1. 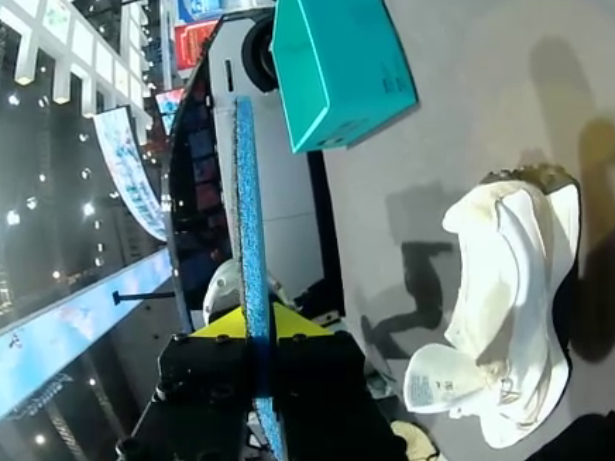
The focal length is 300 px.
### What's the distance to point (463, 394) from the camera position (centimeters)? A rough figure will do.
18

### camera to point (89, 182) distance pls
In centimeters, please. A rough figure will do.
535

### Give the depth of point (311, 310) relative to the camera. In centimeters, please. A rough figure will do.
274

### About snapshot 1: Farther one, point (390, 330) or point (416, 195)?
point (390, 330)

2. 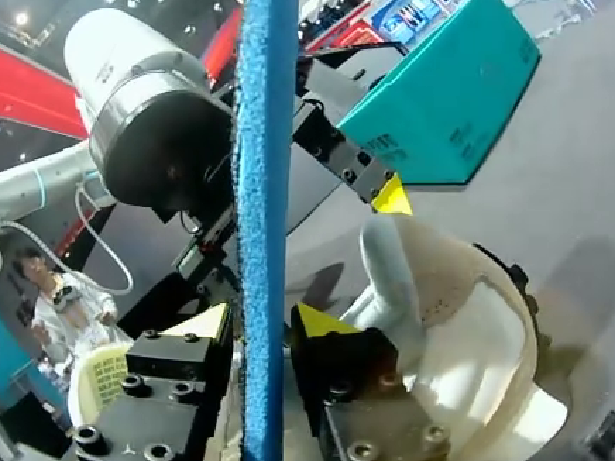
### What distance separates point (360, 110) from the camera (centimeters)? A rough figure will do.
37

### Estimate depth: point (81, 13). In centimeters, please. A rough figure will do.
303

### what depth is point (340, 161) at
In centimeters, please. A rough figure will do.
15

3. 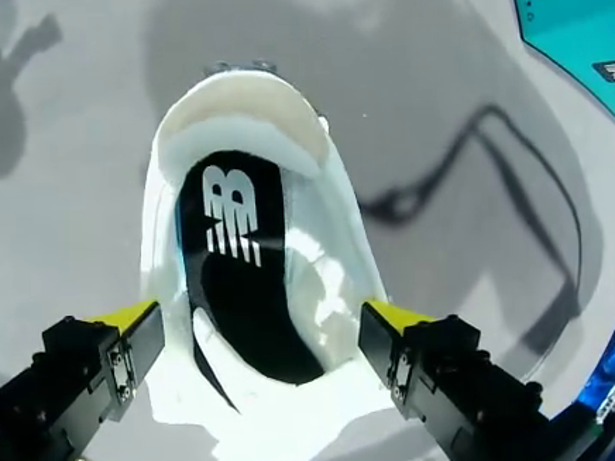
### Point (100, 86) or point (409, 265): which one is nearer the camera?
point (100, 86)

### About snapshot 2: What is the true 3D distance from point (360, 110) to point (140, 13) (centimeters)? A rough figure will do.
628

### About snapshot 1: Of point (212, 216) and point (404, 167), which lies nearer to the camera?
point (404, 167)

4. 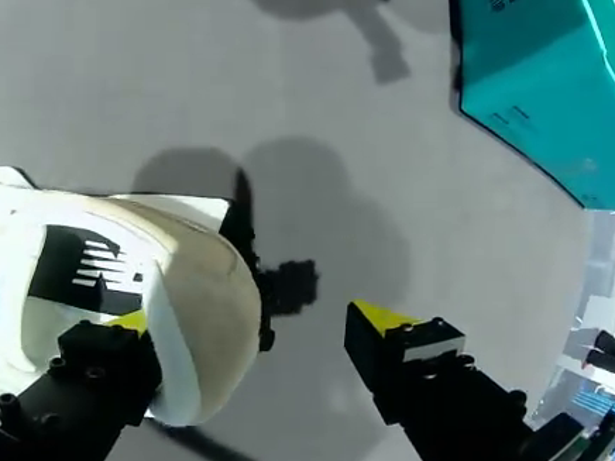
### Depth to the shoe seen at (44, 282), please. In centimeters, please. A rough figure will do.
11

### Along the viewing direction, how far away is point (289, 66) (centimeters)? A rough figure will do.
17

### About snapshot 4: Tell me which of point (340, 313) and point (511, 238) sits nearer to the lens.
point (340, 313)

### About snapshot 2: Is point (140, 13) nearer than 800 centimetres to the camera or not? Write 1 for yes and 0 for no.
1

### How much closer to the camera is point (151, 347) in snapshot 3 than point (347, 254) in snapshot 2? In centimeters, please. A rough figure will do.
35

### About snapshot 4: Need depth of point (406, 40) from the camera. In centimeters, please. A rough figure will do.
19

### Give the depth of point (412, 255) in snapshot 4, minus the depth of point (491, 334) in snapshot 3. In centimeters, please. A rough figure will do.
-5

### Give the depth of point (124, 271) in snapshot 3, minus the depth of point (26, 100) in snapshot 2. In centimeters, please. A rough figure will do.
-302

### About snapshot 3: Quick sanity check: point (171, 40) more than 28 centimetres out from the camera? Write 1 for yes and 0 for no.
0

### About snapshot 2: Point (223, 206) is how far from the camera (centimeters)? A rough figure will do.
18

